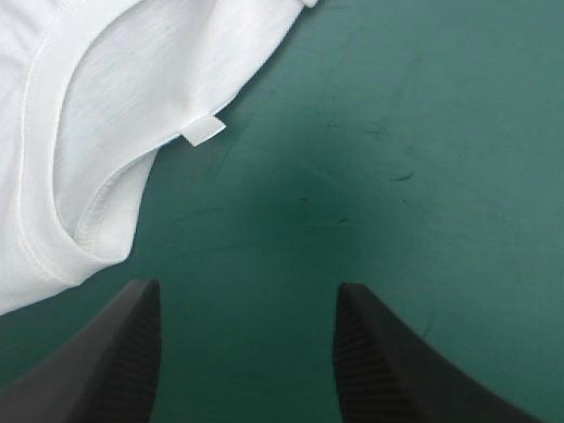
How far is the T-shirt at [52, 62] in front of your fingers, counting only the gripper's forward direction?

Looks like 0.145 m.

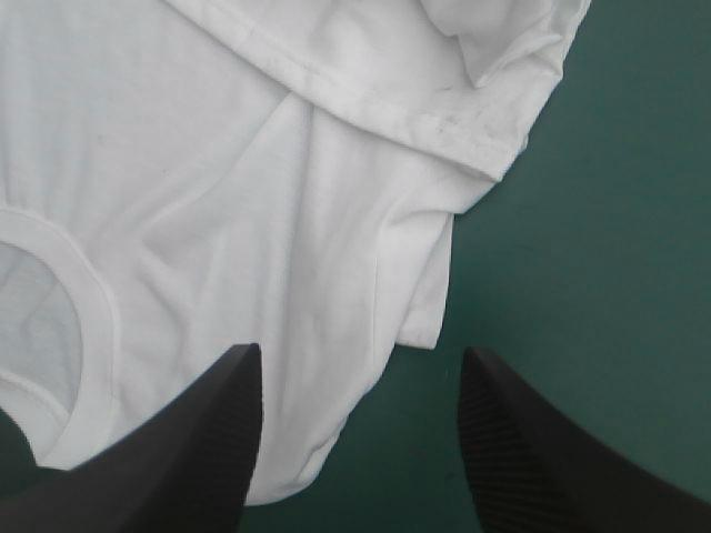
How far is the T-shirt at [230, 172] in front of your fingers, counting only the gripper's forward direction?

Looks like 0.200 m.

